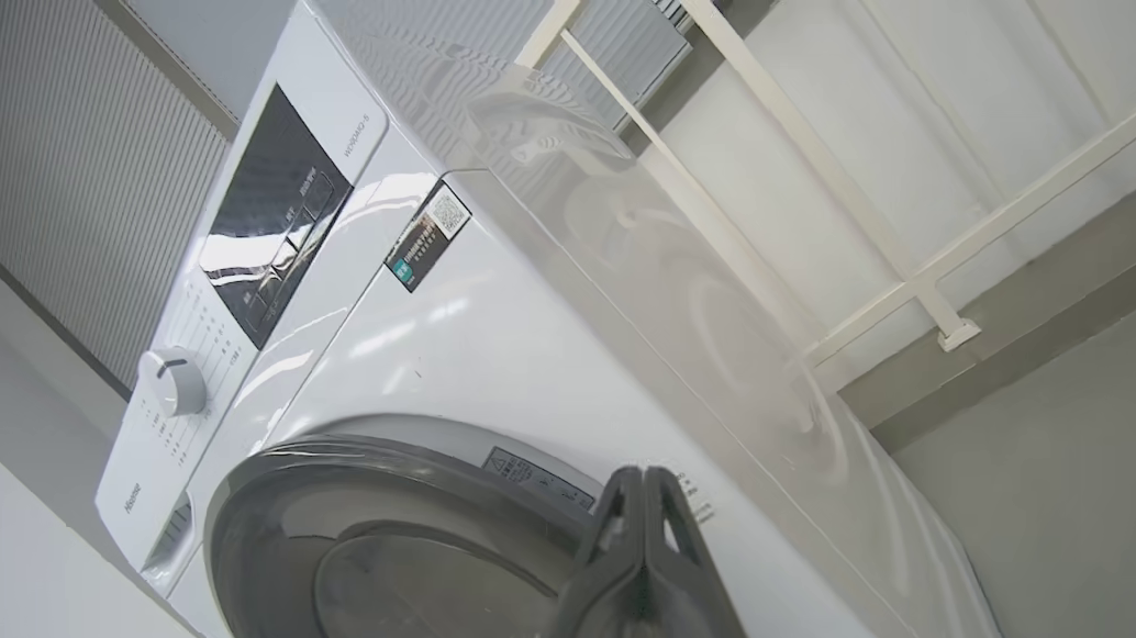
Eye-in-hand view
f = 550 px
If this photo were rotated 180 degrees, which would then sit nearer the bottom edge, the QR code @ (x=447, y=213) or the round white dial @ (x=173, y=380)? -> The QR code
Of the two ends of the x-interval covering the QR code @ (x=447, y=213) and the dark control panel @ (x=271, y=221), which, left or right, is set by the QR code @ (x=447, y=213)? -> Right
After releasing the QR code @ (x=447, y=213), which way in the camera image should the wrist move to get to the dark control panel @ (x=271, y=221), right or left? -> Left
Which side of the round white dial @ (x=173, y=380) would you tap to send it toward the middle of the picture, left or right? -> Left
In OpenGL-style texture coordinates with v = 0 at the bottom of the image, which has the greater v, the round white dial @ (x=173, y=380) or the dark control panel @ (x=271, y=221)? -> The dark control panel
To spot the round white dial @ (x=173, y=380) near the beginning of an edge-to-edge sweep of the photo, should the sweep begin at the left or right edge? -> Left
